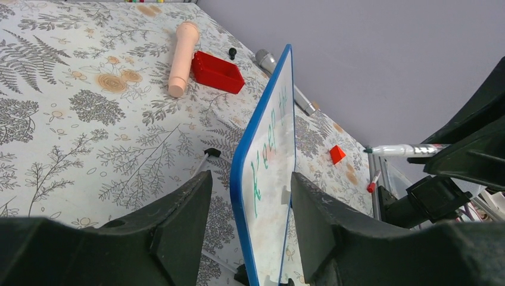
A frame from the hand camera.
### Is the red box seen at (x=214, y=77) left or right of the robot hand? Format: JSON
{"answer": "left"}

### Which way to the marker seen at (x=421, y=150) from the tool tip, left or right? Format: JSON
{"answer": "right"}

### remaining TCP advance to the red box seen at (x=214, y=77)? [mm] Format: JSON
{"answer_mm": 341}

